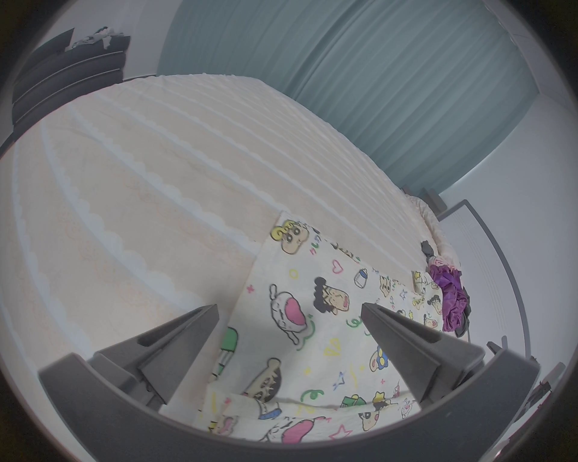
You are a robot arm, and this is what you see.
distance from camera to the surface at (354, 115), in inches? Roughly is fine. Around 40 in.
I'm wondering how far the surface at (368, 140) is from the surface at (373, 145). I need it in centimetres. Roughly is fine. Around 7 cm.
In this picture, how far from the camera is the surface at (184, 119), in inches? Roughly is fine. Around 8 in.
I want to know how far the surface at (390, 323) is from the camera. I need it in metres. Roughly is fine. Around 0.06 m.
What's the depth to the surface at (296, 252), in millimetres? Around 182 mm.
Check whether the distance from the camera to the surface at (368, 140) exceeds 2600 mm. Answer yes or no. No.
